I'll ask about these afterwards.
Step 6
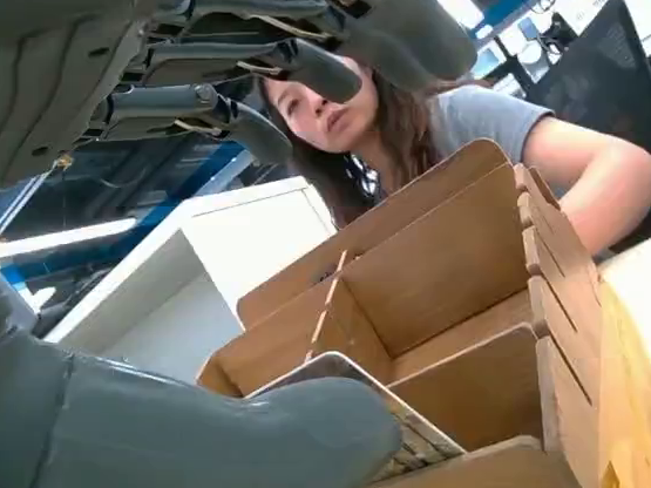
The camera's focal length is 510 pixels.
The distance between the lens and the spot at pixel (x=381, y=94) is 64cm.
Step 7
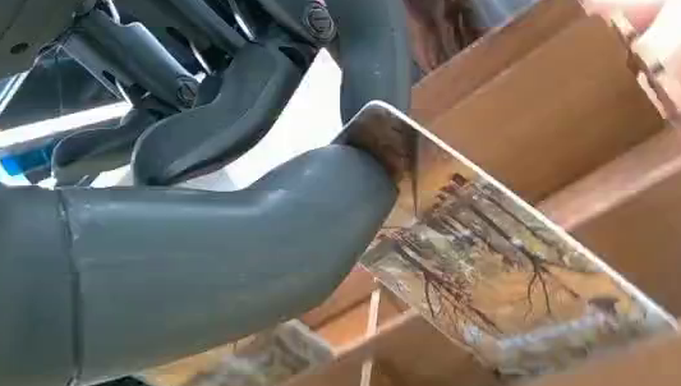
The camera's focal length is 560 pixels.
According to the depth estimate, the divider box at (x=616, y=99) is 19cm from the camera.
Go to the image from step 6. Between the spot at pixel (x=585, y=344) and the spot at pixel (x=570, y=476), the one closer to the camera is the spot at pixel (x=570, y=476).
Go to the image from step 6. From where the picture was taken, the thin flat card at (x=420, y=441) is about 11cm away.
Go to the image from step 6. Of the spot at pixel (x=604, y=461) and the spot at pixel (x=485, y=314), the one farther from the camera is the spot at pixel (x=485, y=314).
